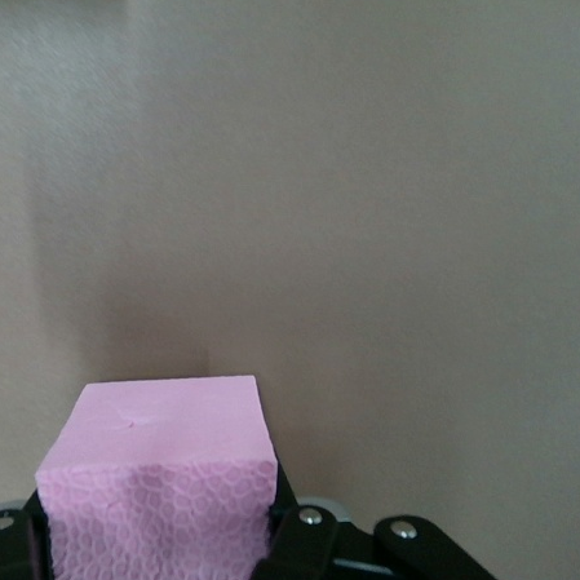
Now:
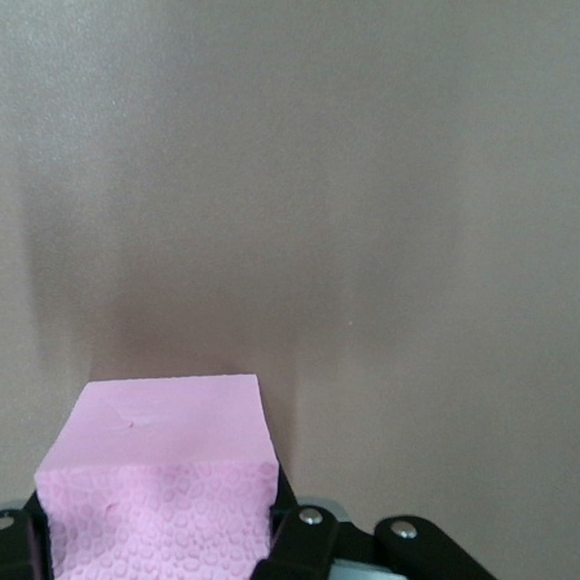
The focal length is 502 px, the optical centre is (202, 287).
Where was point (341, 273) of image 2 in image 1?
[465, 439]
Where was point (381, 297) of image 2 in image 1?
[498, 459]
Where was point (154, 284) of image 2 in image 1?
[305, 450]
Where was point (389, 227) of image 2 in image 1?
[507, 401]
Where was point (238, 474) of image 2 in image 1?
moved
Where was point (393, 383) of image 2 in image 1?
[505, 530]
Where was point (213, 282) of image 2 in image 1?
[356, 447]
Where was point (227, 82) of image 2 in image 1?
[377, 283]
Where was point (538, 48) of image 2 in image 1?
out of view
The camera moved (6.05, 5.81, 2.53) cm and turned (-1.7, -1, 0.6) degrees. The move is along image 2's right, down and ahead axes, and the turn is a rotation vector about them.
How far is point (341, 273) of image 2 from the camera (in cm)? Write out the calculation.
Same point in image 1: (465, 439)
Lens distortion: small
Without the rotation = (465, 439) rotated by (1.7, 1, -0.6) degrees = (475, 421)
Parallax in y = 421 − 273 = 148 px
Pixels from centre = 421 − 287 = 134 px
Depth = (focal length × move down − pixels from centre × move ahead) ÷ parallax = (502 × 5.81 − 134 × 2.53) ÷ 148 = (2916.62 − 339.02) ÷ 148 = 2577.6 ÷ 148 = 17.4 cm
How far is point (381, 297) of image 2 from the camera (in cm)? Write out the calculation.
Same point in image 1: (498, 459)
Lens distortion: small
Without the rotation = (498, 459) rotated by (1.7, 1, -0.6) degrees = (509, 441)
Parallax in y = 441 − 297 = 144 px
Pixels from centre = 441 − 287 = 154 px
Depth = (focal length × move down − pixels from centre × move ahead) ÷ parallax = (502 × 5.81 − 154 × 2.53) ÷ 144 = (2916.62 − 389.62) ÷ 144 = 2527 ÷ 144 = 17.5 cm
